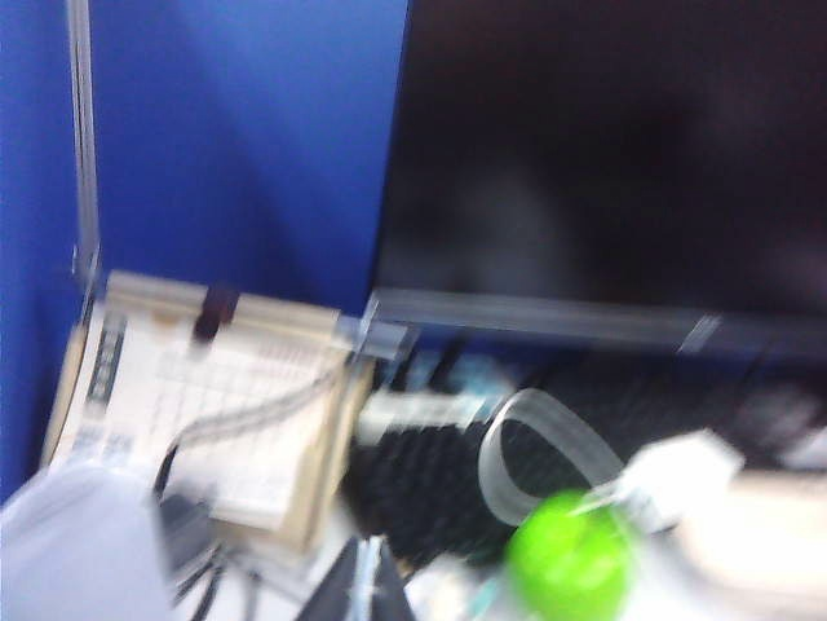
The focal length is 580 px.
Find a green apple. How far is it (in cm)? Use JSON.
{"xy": [569, 560], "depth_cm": 36.3}
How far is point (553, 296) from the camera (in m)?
0.49
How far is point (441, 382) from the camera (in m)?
0.57
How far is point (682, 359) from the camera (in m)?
0.76
